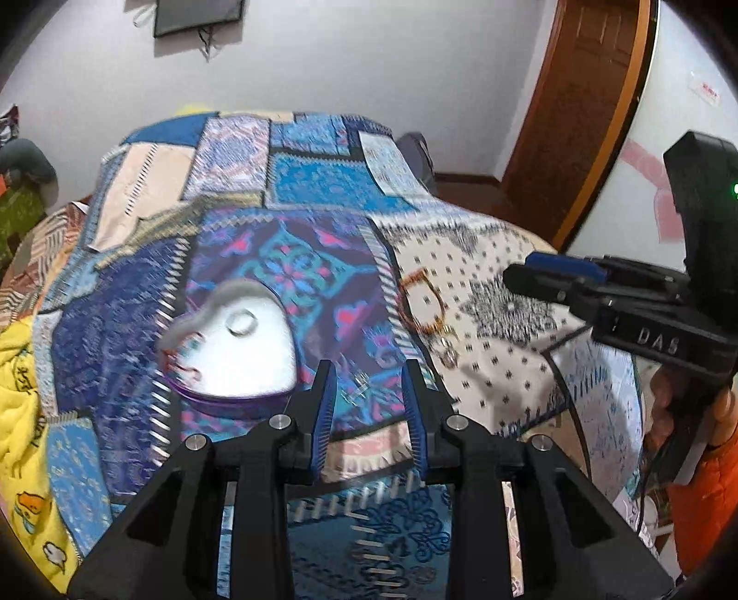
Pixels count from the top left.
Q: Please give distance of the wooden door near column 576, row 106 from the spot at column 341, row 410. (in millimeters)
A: Straight line: 2093mm.
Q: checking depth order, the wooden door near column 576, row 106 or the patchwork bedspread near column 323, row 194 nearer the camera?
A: The nearer one is the patchwork bedspread.
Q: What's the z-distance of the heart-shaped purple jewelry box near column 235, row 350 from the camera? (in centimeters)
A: Roughly 17.1cm from the viewpoint.
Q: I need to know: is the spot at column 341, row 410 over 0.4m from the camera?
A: nope
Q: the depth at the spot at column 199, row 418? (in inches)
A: Looks like 6.0in.
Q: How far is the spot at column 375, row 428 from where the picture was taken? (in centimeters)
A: Looks like 18.1cm.
